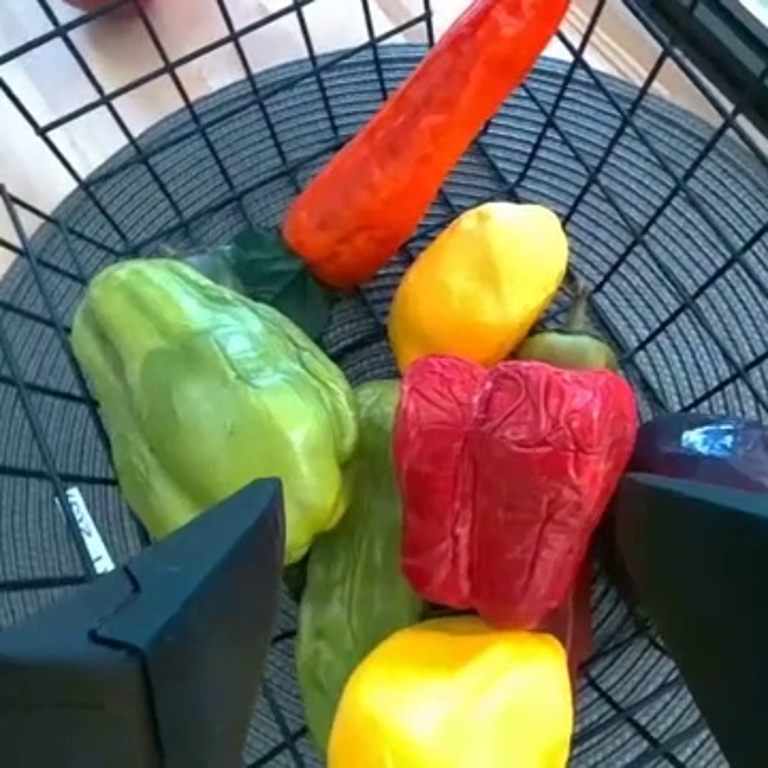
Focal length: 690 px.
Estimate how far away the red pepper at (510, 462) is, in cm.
18.1
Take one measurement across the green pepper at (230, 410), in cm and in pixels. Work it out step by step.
True span ≈ 7.9 cm
Edges: (89, 384), (356, 434)
Span in pixels = √((356 - 89)² + (434 - 384)²) = 272 px
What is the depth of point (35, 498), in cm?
26.2
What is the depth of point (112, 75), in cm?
31.5
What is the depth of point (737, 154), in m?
0.287
